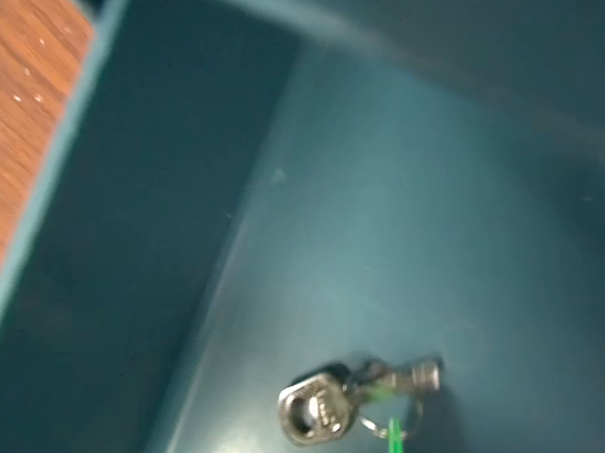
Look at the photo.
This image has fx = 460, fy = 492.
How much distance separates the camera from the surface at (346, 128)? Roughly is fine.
11 cm.
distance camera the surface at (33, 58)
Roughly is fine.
23 cm or so.
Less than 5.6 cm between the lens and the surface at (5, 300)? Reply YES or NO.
NO
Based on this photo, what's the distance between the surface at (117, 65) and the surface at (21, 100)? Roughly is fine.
roughly 18 cm
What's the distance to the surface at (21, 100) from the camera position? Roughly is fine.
Its depth is about 23 cm.
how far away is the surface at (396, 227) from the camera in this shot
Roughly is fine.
It's 11 cm away.
